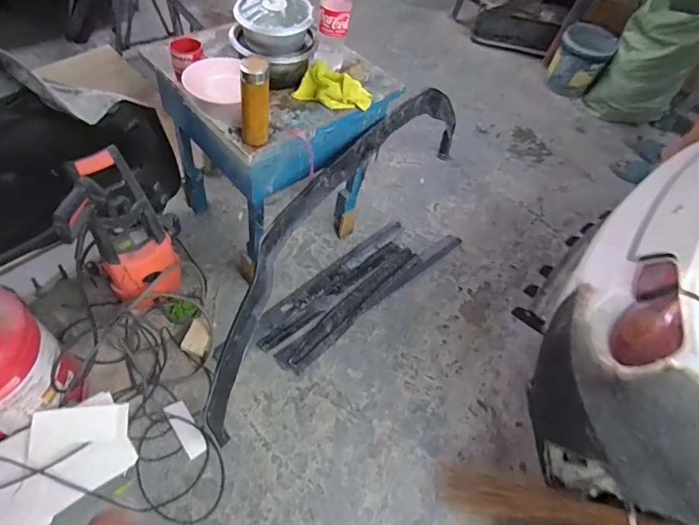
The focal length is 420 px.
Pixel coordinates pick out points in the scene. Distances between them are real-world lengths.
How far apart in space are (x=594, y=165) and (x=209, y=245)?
6.699 ft

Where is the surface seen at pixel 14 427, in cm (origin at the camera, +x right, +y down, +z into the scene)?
(-87.1, 42.9, 102.8)

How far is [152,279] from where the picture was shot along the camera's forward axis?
1378 mm

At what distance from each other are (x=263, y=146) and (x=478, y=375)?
115.9 centimetres

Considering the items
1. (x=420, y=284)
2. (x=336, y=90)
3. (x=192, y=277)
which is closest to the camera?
(x=336, y=90)

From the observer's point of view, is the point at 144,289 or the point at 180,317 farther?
the point at 180,317

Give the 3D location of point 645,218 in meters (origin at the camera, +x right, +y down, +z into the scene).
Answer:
(0.791, -0.117, 1.226)

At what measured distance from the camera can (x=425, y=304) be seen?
1.79 meters

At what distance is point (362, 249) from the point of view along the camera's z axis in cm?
187.1

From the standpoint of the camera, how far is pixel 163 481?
4.143 ft

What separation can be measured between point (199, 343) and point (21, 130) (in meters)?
0.85

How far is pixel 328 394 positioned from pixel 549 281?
2.872 ft

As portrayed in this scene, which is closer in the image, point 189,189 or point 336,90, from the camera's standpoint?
point 336,90

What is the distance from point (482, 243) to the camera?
6.674 feet

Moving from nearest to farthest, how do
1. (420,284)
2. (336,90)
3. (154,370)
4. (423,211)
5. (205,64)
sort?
(205,64), (336,90), (154,370), (420,284), (423,211)

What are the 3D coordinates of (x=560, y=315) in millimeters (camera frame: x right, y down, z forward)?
(561, 142, 1199)

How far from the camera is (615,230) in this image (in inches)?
50.98

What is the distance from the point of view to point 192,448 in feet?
4.38

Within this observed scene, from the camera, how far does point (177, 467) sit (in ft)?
4.25

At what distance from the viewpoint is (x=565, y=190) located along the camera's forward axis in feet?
7.51

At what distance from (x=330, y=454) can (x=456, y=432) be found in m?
0.44

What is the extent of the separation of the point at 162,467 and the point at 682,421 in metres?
1.32

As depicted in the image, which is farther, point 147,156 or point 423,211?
point 423,211
